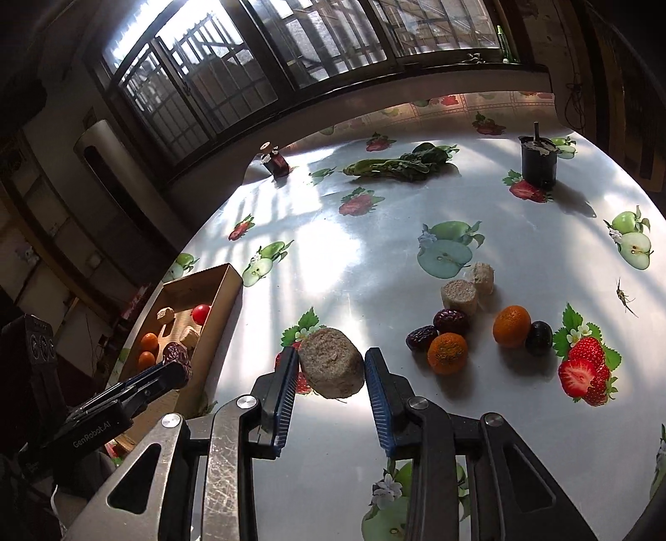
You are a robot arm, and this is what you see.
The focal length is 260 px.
Report the depth difference of the surface at x=349, y=336 with respect to the surface at x=333, y=426.
Answer: About 52 mm.
Depth estimate for the surface at x=165, y=140, please.
Answer: About 1593 mm.
How far apart, point to point, are the surface at x=333, y=426 and the surface at x=171, y=376?
Answer: About 137 mm.
Which one is more in the foreground, the surface at x=477, y=253 or the surface at x=364, y=455?
Answer: The surface at x=364, y=455.
Please tell me the depth of the surface at x=251, y=356 as seen from the camera.
Answer: About 272 mm.
